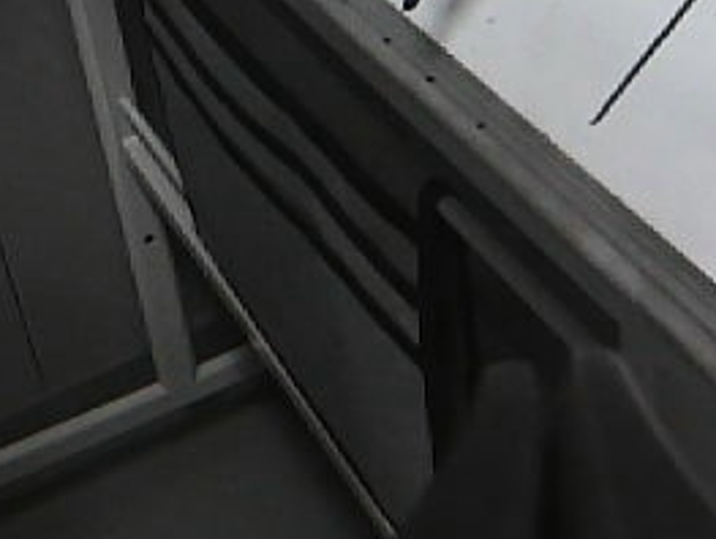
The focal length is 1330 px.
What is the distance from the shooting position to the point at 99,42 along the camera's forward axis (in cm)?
116.0

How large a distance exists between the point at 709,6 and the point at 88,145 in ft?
3.167

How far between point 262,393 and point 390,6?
112.4 centimetres

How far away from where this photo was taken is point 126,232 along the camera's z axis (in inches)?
52.29

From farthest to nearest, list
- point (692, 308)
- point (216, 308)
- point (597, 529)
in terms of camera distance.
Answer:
1. point (216, 308)
2. point (692, 308)
3. point (597, 529)

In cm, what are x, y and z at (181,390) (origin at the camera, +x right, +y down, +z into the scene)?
(-18.3, 12.5, 148.9)

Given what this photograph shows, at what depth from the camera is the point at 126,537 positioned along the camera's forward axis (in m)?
1.431

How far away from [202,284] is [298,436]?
0.202 m

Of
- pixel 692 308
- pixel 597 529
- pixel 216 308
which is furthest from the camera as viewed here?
pixel 216 308

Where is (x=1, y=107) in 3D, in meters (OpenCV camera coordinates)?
(-0.303, -0.142, 1.199)

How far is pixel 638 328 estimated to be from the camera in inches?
13.59

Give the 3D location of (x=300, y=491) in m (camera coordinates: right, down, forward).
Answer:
(-0.055, 0.225, 1.438)

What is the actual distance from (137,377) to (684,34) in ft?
3.831

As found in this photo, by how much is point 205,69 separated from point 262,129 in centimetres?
10.0

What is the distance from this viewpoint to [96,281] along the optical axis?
1367 mm

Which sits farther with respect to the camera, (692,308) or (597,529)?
(692,308)

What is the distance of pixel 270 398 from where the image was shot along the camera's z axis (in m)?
1.542

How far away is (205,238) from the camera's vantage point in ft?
3.357

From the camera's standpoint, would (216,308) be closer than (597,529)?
No

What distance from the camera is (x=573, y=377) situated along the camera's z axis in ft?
0.354

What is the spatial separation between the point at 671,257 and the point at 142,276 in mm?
1066

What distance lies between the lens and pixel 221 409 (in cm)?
153.4
